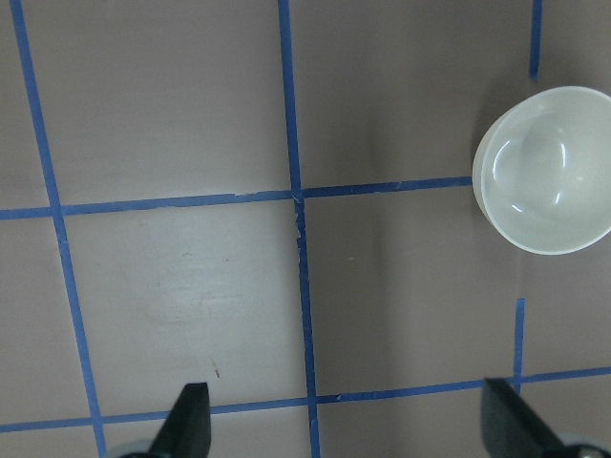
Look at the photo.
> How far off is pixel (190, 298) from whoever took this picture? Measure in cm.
Estimated at 47.1 centimetres.
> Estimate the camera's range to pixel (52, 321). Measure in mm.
Close to 466 millimetres.
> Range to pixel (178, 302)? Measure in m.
It's roughly 0.471 metres from the lens.
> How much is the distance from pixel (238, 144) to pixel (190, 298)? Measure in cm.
About 17.0 centimetres.
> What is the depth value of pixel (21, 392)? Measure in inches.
18.9 inches.
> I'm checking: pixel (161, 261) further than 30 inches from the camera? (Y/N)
N.
